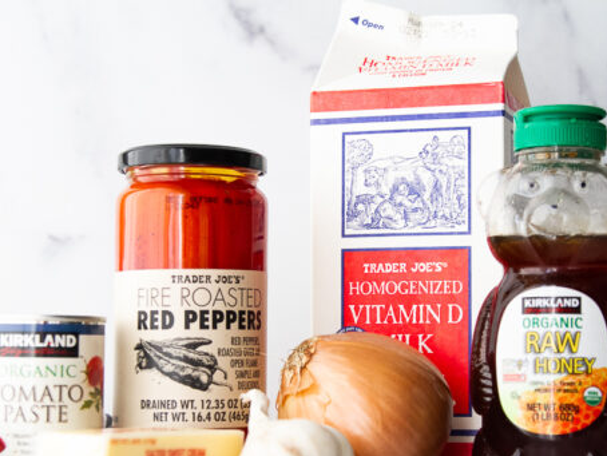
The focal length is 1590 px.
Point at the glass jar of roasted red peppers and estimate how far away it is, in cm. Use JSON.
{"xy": [189, 286], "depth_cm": 72.3}
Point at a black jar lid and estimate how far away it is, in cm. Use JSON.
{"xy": [191, 157], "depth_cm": 72.9}
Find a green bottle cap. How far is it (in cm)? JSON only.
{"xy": [560, 127], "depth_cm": 68.9}
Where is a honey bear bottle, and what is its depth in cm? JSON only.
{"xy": [559, 330], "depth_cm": 67.1}
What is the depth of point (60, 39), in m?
0.931
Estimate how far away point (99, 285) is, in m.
0.920
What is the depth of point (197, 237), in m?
0.731
